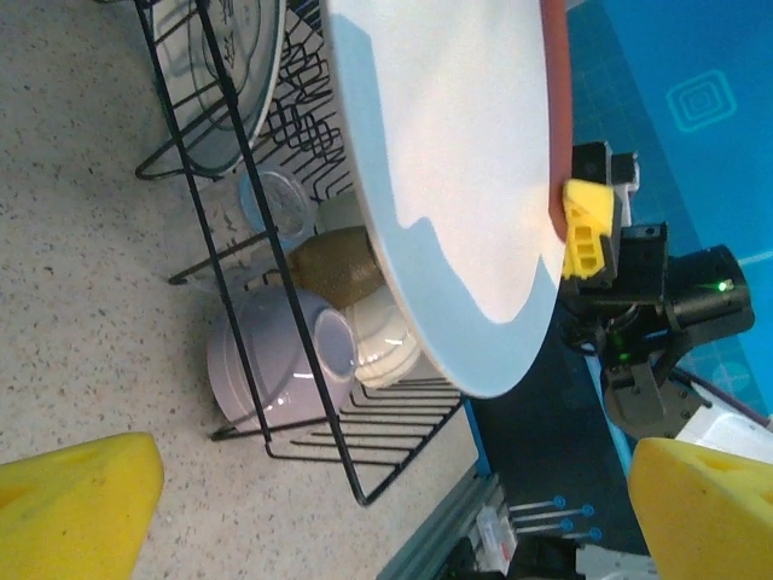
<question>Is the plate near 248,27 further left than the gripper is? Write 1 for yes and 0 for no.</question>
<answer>1</answer>
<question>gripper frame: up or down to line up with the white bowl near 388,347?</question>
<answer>Shift down.</answer>
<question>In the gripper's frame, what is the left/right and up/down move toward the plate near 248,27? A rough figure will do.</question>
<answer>The gripper should go 9 centimeters to the left and 9 centimeters up.</answer>
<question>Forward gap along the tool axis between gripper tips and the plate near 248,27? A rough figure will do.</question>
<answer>27 centimeters ahead.</answer>
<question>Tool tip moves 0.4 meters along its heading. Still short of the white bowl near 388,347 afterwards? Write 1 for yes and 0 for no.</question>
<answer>0</answer>
